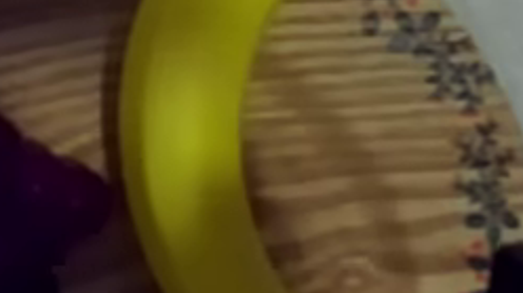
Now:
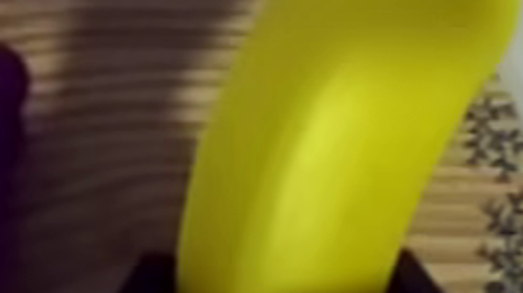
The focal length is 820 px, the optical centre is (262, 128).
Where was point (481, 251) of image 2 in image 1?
[457, 184]
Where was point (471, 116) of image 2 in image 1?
[429, 52]
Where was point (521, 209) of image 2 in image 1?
[492, 140]
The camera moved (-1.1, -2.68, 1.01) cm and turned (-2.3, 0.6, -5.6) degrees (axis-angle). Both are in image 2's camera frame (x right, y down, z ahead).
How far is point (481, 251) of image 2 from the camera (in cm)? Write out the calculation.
Same point in image 1: (457, 184)
Lens distortion: too large to triangulate
Depth: about 26.1 cm
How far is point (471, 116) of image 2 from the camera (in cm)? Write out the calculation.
Same point in image 1: (429, 52)
Lens distortion: small
With the camera's turn undone = (429, 52) rotated by (2.3, -0.6, 5.6) degrees = (429, 35)
Shift in y = 35 - 116 = -81 px
Pixels from centre = 35 - 128 = -93 px
Depth = (focal length * move down - pixels from centre * move ahead) / shift = (820 * (-2.68) - (-93) * 1.01) / (-81) = (-2197.6 - (-93.93)) / (-81) = -2103.67 / (-81) = 26.0 cm
